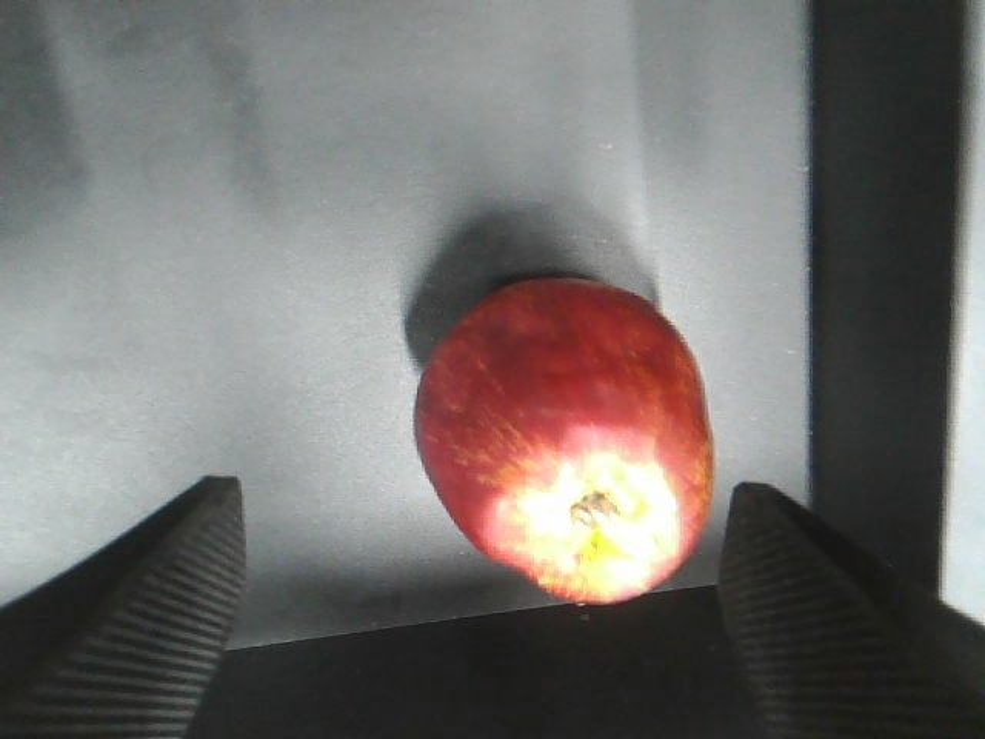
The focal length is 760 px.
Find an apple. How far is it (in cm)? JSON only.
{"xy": [562, 414], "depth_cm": 16.0}
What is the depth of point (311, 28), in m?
0.199
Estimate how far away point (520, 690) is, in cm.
23.2
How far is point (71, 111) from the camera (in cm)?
20.4
